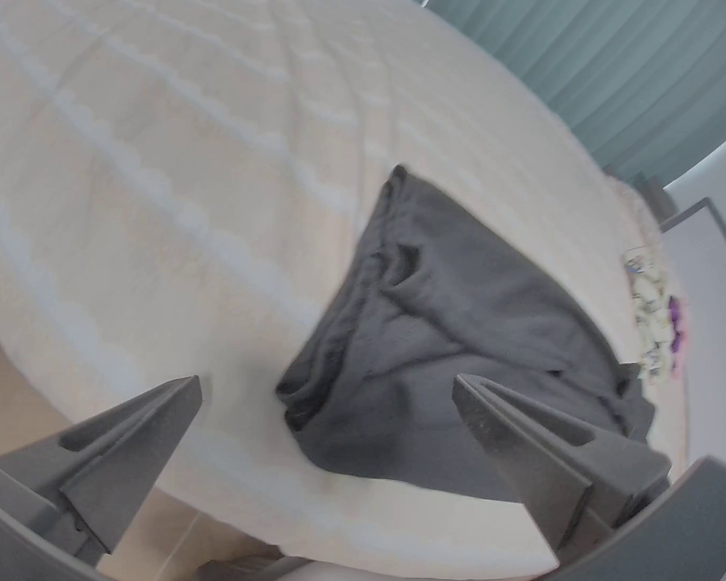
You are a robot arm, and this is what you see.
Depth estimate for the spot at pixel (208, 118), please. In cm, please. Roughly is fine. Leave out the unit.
15
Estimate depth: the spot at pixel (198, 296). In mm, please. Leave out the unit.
117
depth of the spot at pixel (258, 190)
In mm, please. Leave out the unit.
151
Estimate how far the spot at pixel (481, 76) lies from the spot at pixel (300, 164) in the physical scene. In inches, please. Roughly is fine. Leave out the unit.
27
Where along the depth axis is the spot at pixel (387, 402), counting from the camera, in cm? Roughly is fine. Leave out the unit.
14
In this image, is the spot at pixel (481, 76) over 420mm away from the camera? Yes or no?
yes
